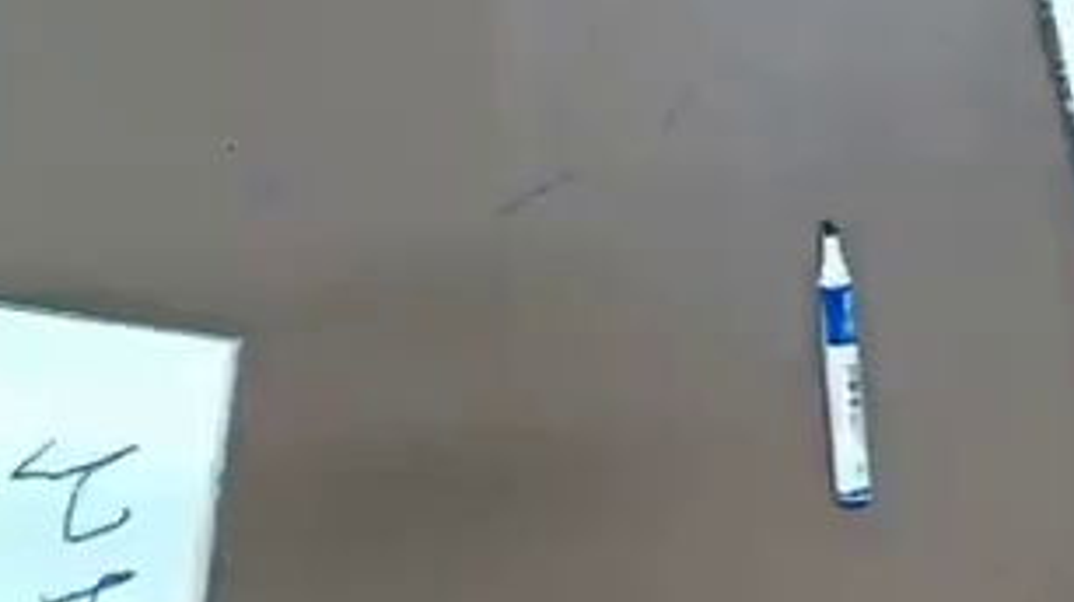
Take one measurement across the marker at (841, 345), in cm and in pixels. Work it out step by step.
True span ~ 13.7 cm
Edge pixels: (832, 222), (853, 508)
Apparent span = sqrt((853 - 832)**2 + (508 - 222)**2) = 287 px
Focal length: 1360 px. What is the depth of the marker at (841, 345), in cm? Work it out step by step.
Distance = focal length * true span / apparent span = 1360 * 13.7 / 287 = 64.9 cm
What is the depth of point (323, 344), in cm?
62.7
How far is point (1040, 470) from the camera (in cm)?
65.0
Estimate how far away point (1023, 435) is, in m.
0.648
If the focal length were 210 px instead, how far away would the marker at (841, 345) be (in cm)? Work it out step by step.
Distance = focal length * true span / apparent span = 210 * 13.7 / 287 = 10.0 cm
